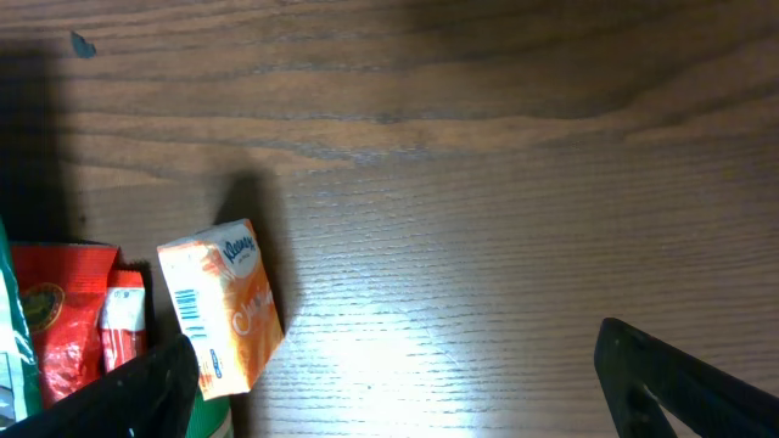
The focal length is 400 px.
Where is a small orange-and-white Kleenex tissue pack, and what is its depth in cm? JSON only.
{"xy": [212, 262], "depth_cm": 17.0}
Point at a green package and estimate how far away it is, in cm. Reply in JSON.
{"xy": [20, 394], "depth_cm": 20.1}
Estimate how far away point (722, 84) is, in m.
0.188
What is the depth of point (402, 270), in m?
0.216
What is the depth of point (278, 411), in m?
0.238
